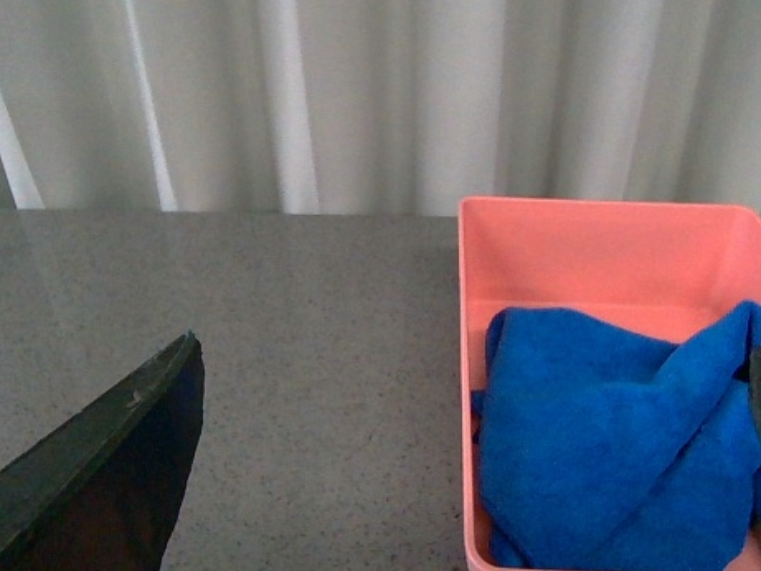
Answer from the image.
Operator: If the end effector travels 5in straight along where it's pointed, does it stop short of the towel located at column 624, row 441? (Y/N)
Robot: Y
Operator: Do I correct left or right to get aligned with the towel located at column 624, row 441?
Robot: right
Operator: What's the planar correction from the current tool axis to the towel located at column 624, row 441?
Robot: 4.5in right / 9.3in down
